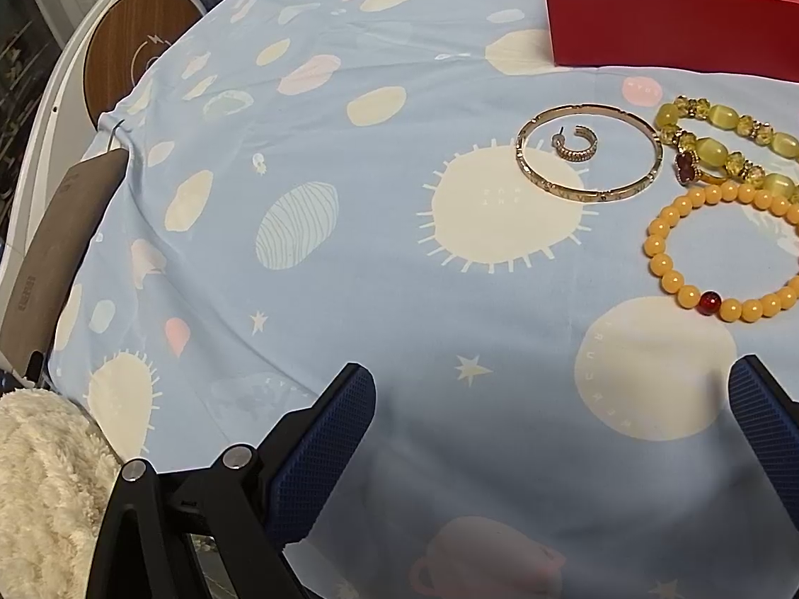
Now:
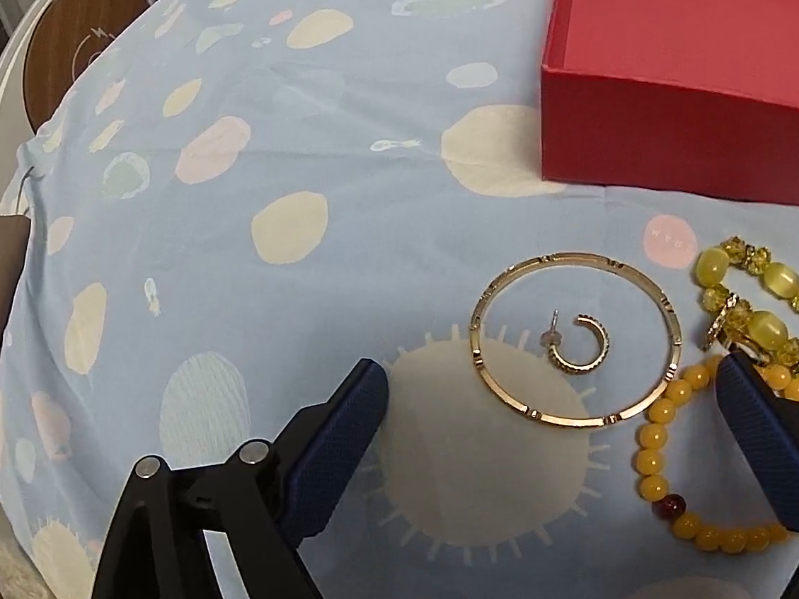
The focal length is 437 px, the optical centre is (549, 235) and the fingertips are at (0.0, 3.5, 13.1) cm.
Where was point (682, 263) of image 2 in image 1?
[651, 103]
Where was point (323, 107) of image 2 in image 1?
[396, 42]
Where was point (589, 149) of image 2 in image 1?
[584, 39]
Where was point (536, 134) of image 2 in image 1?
[549, 38]
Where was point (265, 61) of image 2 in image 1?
[345, 21]
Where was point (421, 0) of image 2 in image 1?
out of view
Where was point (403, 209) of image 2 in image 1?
[459, 87]
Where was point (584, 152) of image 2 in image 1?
[582, 41]
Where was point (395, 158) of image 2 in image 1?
[452, 61]
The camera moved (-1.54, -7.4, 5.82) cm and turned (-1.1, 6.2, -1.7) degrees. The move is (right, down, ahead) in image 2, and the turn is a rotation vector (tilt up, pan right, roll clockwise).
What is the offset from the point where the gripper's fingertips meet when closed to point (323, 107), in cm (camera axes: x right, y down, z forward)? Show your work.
Match in image 1: (396, 42)
Lens distortion: too large to triangulate
Estimated depth ≈ 18.0 cm
Right of the camera ≈ -10.6 cm
Down from the camera ≈ -6.0 cm
Offset = (right, down, depth) - fingertips = (-10.6, -6.0, 18.0) - (0.0, 3.5, 13.1) = (-10.6, -9.5, 4.9) cm
Between the fingers? no
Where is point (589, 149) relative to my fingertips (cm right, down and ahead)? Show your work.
Match in image 1: (584, 39)
Lens distortion: too large to triangulate
Estimated depth ≈ 14.1 cm
Right of the camera = (x - centre x) × depth / focal length = (589 - 549) × 14.1 / 437 = 1.3 cm
Down from the camera = (y - centre y) × depth / focal length = (149 - 235) × 14.1 / 437 = -2.8 cm
Offset = (right, down, depth) - fingertips = (1.3, -2.8, 14.1) - (0.0, 3.5, 13.1) = (1.3, -6.3, 1.0) cm
Between the fingers? no
